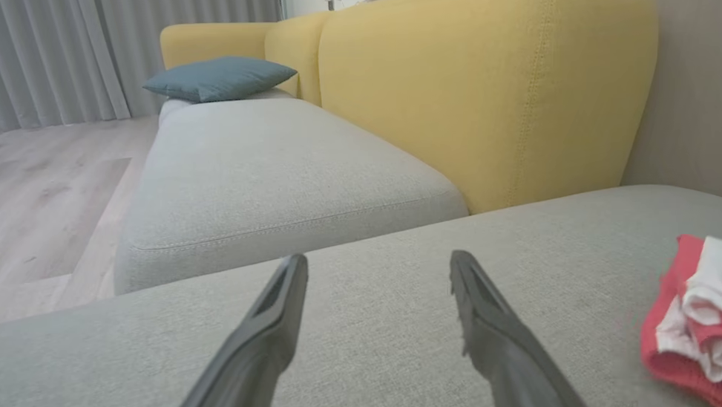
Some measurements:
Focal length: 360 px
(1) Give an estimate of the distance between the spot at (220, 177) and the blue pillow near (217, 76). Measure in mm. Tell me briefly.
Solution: That's roughly 1073 mm.
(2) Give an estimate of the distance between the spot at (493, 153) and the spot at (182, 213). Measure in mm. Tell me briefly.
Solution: That's roughly 507 mm.
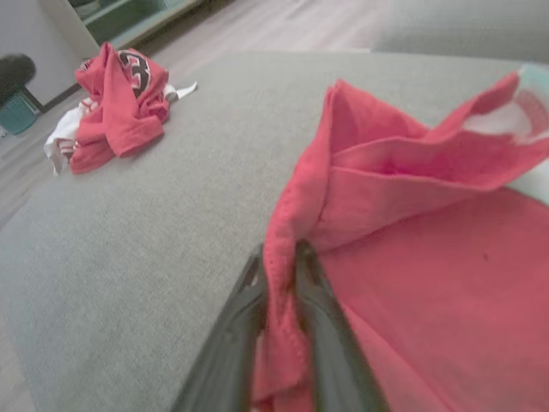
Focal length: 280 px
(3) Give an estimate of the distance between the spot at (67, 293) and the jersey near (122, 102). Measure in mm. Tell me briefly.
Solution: That's roughly 217 mm.
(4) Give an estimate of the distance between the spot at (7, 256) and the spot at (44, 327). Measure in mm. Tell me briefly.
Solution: That's roughly 151 mm.
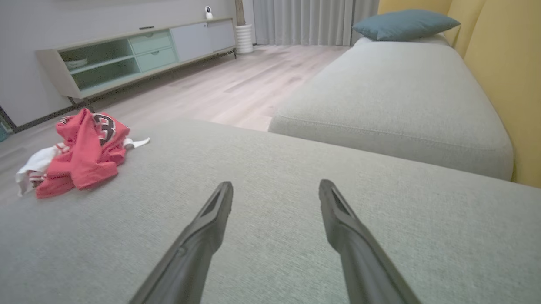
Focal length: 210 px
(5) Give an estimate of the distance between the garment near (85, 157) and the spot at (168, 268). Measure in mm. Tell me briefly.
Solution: That's roughly 374 mm.
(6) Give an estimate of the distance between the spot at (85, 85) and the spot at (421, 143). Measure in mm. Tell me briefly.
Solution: That's roughly 2383 mm.
